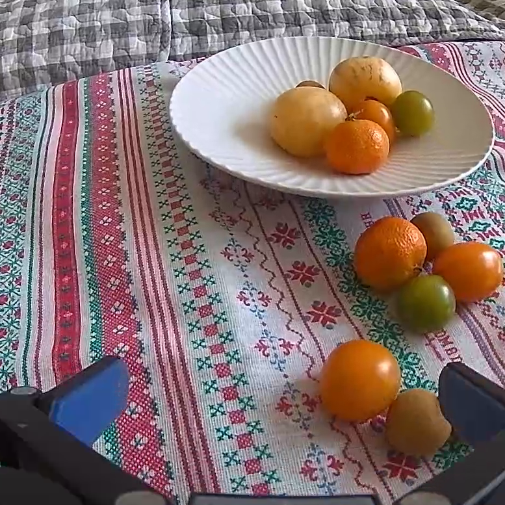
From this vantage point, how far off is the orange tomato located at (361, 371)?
18.3 cm.
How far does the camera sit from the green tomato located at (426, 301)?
21.4 cm.
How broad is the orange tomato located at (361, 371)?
3.2 cm.
